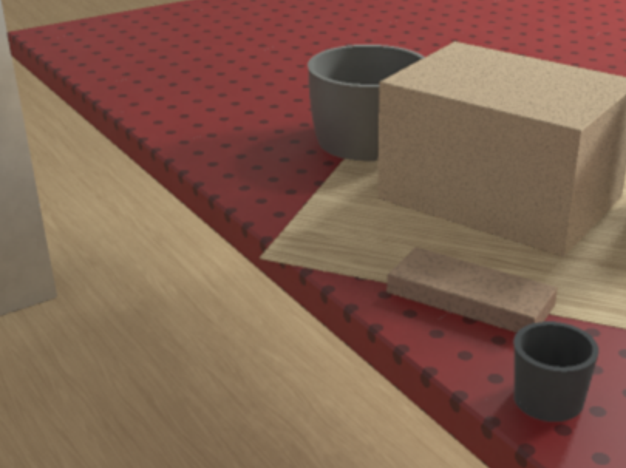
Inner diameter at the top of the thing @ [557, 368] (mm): 37
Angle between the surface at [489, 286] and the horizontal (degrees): 0
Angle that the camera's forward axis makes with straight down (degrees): 60
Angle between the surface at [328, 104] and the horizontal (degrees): 88
